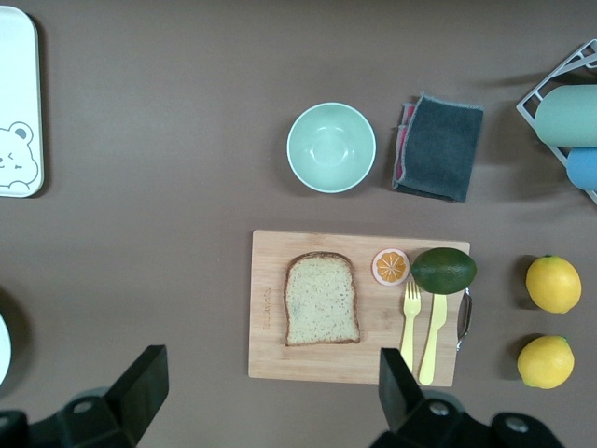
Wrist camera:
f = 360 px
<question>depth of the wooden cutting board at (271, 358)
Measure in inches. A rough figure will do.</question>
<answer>23 inches.</answer>
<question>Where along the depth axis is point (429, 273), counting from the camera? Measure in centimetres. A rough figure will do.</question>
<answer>50 centimetres.</answer>
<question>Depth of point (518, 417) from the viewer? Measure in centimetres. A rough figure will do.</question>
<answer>10 centimetres.</answer>
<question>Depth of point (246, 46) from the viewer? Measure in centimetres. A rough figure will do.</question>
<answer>52 centimetres.</answer>
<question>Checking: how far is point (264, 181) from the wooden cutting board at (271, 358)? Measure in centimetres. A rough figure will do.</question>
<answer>28 centimetres.</answer>
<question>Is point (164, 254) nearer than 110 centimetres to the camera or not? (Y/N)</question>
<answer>Y.</answer>
